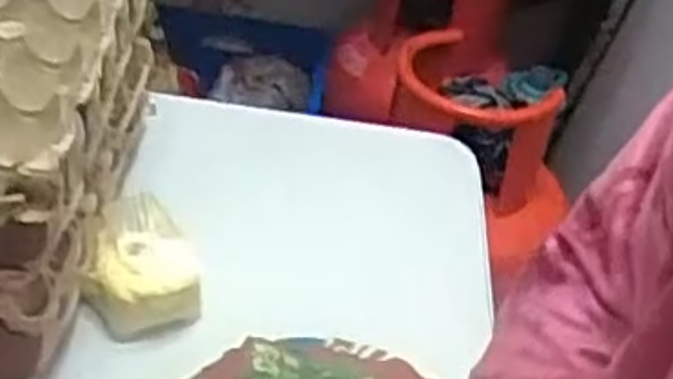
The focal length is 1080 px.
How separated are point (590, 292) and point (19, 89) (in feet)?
1.047

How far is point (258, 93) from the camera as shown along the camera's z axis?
168.6cm

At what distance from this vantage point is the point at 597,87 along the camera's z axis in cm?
152.6

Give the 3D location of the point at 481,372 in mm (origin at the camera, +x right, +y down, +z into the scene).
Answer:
(55, 70, 421)

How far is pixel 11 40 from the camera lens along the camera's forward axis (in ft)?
1.842

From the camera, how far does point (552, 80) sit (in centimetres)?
142.9

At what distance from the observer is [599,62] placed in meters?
1.522

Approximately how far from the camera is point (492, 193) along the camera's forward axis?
4.345 feet

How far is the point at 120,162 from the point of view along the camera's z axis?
74.1cm

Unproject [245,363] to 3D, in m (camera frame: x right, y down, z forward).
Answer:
(-0.053, 0.100, 0.622)

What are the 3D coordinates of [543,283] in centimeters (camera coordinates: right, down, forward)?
(7.8, 3.6, 42.2)

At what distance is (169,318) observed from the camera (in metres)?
0.656

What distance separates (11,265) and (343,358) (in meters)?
0.212

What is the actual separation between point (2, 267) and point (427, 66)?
0.899 meters

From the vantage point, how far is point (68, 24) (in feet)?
1.997
